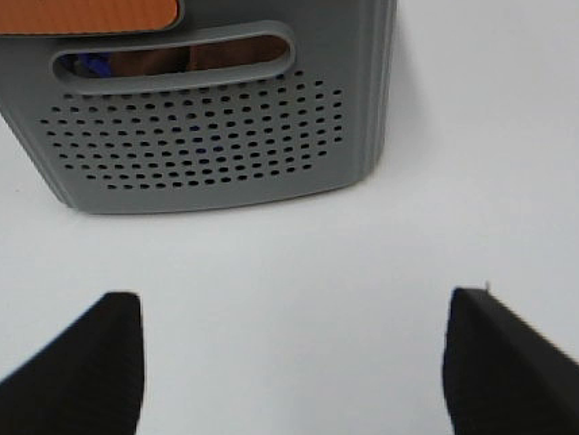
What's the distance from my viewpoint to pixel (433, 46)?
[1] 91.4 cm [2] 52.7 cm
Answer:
2
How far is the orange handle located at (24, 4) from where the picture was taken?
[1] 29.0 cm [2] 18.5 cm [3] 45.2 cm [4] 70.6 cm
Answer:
1
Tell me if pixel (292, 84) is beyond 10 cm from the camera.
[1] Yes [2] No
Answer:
1
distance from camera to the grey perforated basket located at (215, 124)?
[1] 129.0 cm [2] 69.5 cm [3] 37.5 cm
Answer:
3
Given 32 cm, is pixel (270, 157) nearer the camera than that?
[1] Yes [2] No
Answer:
2
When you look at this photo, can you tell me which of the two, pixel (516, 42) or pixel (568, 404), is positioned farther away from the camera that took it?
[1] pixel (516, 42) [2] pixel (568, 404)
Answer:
1
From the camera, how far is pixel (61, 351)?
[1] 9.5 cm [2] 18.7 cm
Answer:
1
